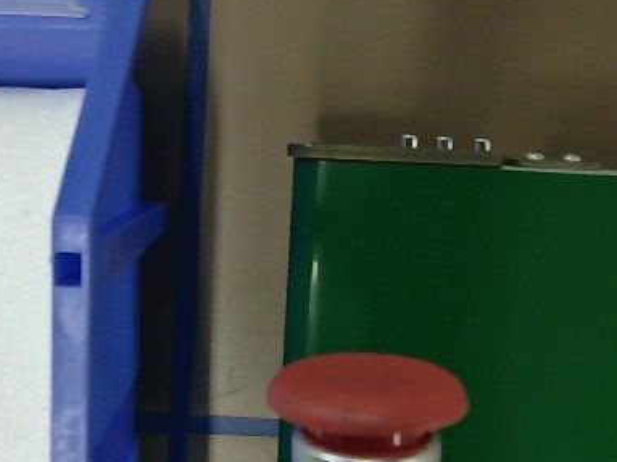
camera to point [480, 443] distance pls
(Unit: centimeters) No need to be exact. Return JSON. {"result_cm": 31}
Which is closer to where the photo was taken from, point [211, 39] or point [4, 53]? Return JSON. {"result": "point [4, 53]"}
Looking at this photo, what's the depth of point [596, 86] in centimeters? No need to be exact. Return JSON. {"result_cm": 35}
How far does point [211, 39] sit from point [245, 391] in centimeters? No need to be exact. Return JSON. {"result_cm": 17}
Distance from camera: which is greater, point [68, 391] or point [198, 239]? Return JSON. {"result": "point [198, 239]"}
